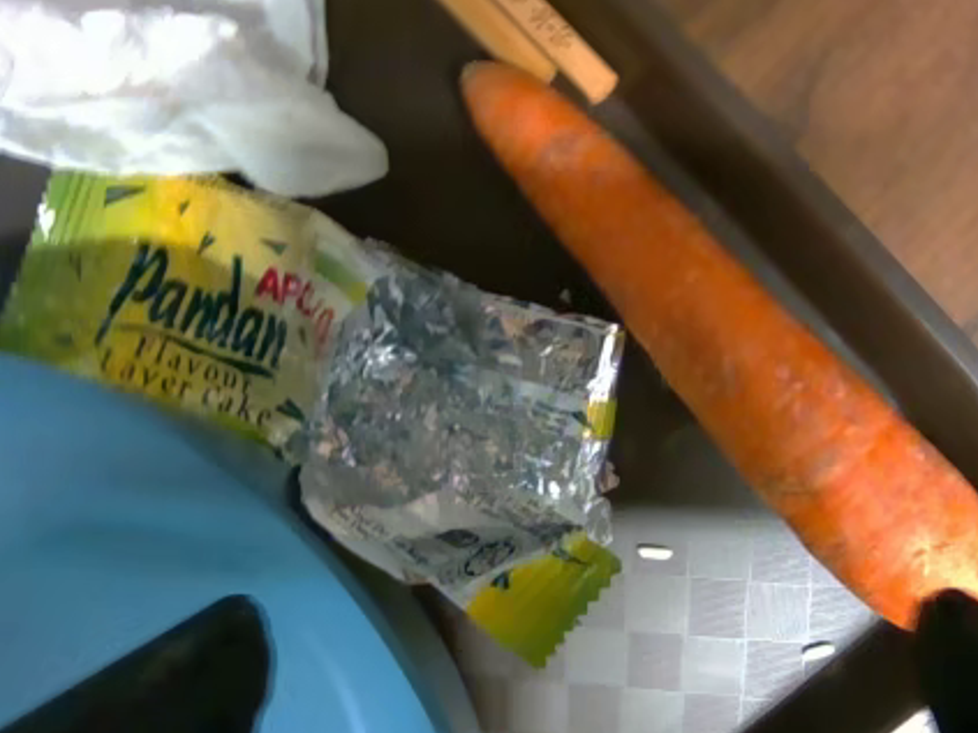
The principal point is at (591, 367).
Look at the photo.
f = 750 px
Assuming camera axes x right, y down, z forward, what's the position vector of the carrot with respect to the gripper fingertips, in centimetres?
(5.0, -0.9, 2.8)
